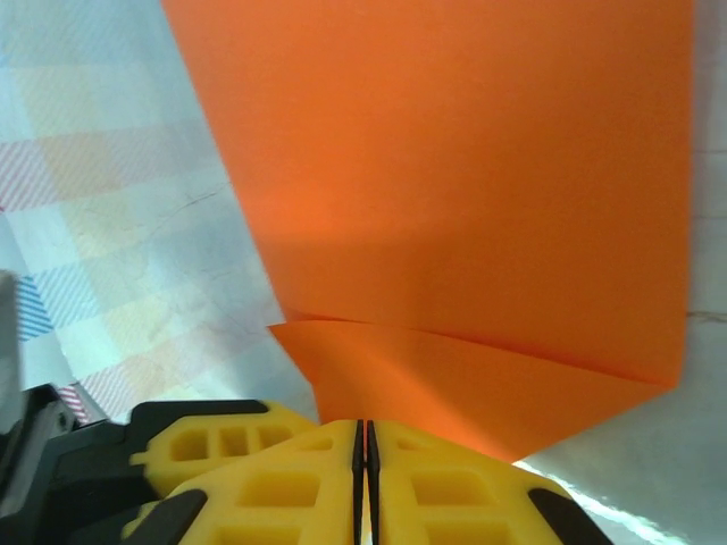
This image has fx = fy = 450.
Q: Work out how far the surface at (418,26) is from the surface at (49,278).
(1) 527 mm (2) 1003 mm (3) 1912 mm (4) 276 mm
A: (1)
Q: Depth reading at the surface at (78,108)?
(1) 214 mm (2) 145 mm
A: (1)
Q: Which of the two, the surface at (44,403) or the surface at (216,21), is further from the camera?
(1) the surface at (44,403) (2) the surface at (216,21)
A: (1)
